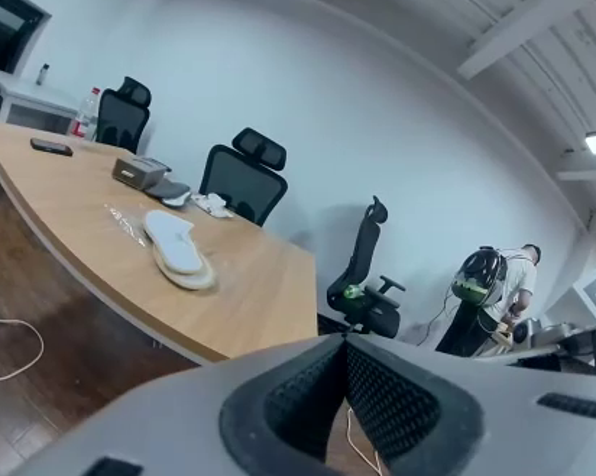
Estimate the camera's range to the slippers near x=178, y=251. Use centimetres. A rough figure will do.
43 centimetres.

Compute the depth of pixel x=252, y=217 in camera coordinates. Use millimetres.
1409 millimetres.

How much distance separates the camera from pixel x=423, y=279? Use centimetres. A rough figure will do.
189 centimetres.

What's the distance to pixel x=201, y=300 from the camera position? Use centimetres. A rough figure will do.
38 centimetres.

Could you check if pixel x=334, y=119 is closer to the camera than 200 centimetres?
Yes.

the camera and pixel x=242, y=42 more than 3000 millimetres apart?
No.

